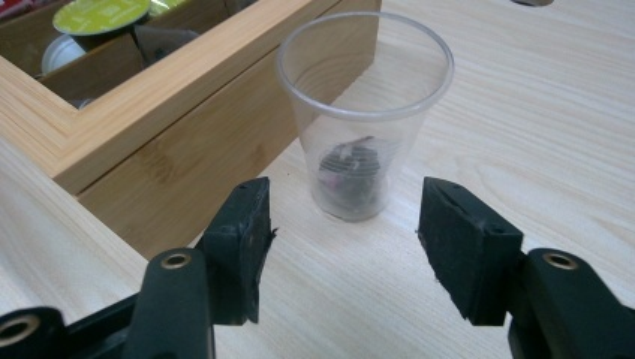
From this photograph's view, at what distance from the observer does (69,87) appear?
0.167 meters

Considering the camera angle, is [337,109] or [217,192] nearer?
[337,109]

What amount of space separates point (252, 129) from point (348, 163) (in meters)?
0.069

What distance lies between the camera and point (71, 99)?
0.557 feet

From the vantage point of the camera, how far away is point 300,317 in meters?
0.161

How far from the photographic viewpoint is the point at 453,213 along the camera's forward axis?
82 mm

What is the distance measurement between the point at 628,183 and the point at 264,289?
23.1cm

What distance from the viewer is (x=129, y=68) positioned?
0.188 meters

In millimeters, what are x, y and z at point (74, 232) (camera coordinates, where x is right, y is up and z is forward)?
(-145, -32, 192)

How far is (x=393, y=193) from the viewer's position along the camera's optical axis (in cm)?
20.3

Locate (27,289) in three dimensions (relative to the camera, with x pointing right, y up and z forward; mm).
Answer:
(-155, -59, 173)

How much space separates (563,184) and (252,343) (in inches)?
8.13

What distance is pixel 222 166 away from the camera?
0.586ft

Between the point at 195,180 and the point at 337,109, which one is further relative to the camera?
the point at 195,180

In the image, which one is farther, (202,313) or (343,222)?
(343,222)

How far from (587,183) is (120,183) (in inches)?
10.22

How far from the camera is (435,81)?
0.140 metres

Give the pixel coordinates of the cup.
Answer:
[364, 90]
